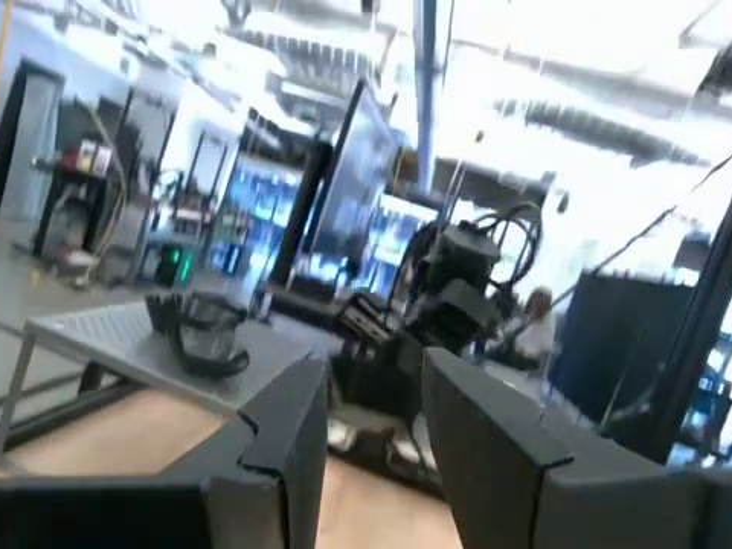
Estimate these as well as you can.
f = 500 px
Q: Checking: how far is the spot at pixel x=282, y=292 from my camera right now?
A: 3 ft B: 4 ft C: 2 ft D: 1 ft
A: B
Q: Where along the depth axis is the spot at pixel x=104, y=258, counting from the camera?
A: 13 ft B: 46 ft C: 20 ft D: 30 ft
A: A
Q: The spot at pixel x=612, y=349 or the spot at pixel x=54, y=363: which one is farther away from the camera?
A: the spot at pixel x=54, y=363 B: the spot at pixel x=612, y=349
A: B
Q: distance from camera to the spot at pixel x=92, y=292?
A: 3 ft B: 25 ft C: 13 ft D: 6 ft
A: C
Q: Looking at this photo, is the spot at pixel x=28, y=336 or the spot at pixel x=86, y=221 farther from where the picture was taken?
A: the spot at pixel x=28, y=336 B: the spot at pixel x=86, y=221
A: B
